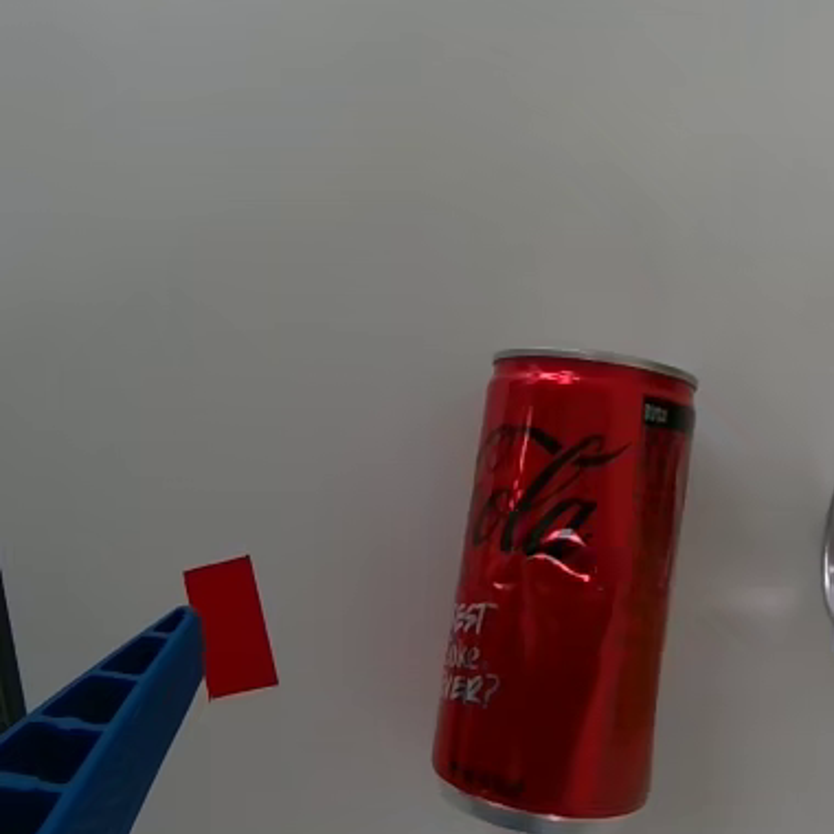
In real life, the red can is about 3.9 inches long.
Side to side, the width of the red can is about 1.9 inches.
